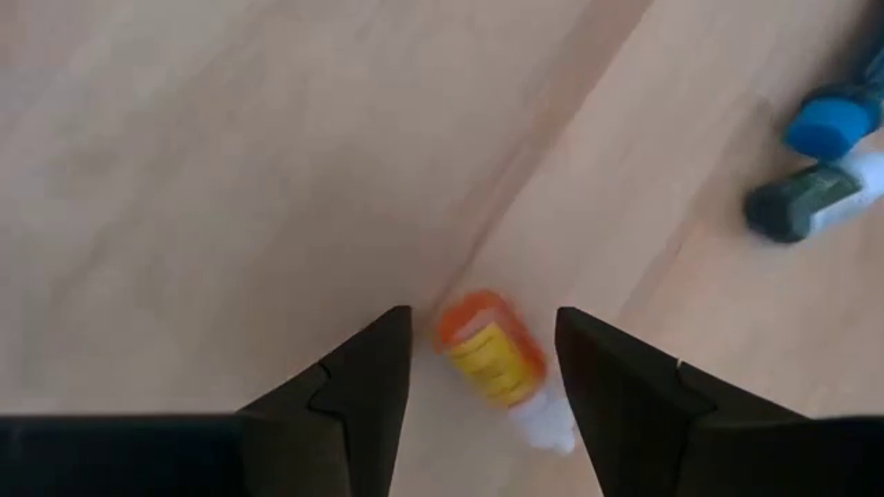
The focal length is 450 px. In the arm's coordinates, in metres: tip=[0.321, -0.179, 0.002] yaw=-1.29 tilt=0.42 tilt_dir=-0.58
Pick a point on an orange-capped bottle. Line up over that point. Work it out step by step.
Orange-capped bottle: pixel (502, 362)
Where the gripper would land: (487, 330)
Offset right in the picture: about -0.002 m
Offset up in the picture: about -0.005 m
Picture right, in the arm's axes = (cos(yaw), sin(yaw)) = (cos(-1.29), sin(-1.29)) = (0.277, -0.961)
Picture up, in the arm's axes = (-sin(yaw), cos(yaw)) = (0.961, 0.277)
Move = offset right * picture right + offset up * picture up = -0.002 * (0.277, -0.961) + (-0.005) * (0.961, 0.277) = (-0.005, 0.001) m
New position = tip + move = (0.321, -0.179) + (-0.005, 0.001) = (0.316, -0.178) m
Length of the move = sqrt((-0.005)^2 + 0.001^2) = 0.005 m
Lined up already (within 0.02 m)? 0.005 < 0.02, so yes
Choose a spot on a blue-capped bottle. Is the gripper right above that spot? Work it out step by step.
Blue-capped bottle: pixel (833, 116)
Where the gripper would land: (487, 330)
Offset right in the picture: about 0.096 m
Offset up in the picture: about 0.055 m
Picture right, in the arm's axes = (cos(yaw), sin(yaw)) = (cos(-1.29), sin(-1.29)) = (0.277, -0.961)
Picture up, in the arm's axes = (-sin(yaw), cos(yaw)) = (0.961, 0.277)
Move = offset right * picture right + offset up * picture up = 0.096 * (0.277, -0.961) + 0.055 * (0.961, 0.277) = (0.079, -0.077) m
New position = tip + move = (0.321, -0.179) + (0.079, -0.077) = (0.400, -0.256) m
Length of the move = sqrt(0.079^2 + (-0.077)^2) = 0.110 m
Lined up (within 0.02 m)? 0.110 >= 0.02, so no
